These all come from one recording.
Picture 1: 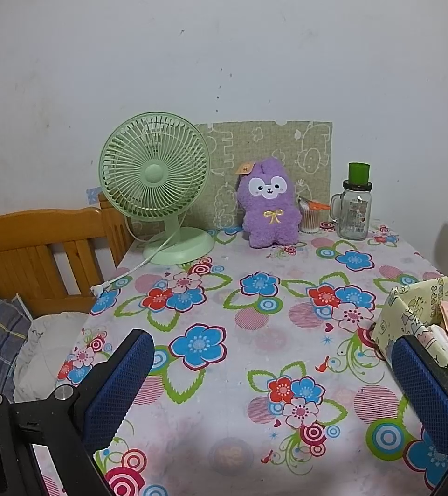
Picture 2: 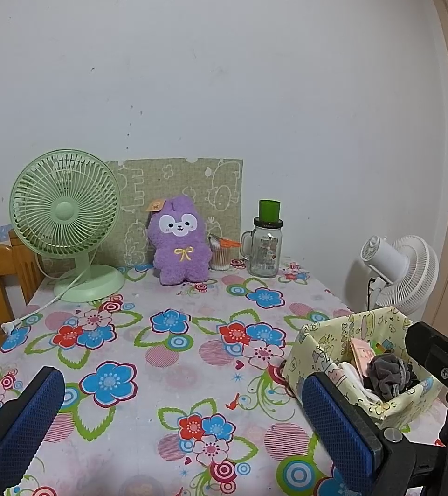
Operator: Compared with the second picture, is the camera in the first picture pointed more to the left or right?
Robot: left
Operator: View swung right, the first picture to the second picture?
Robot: yes
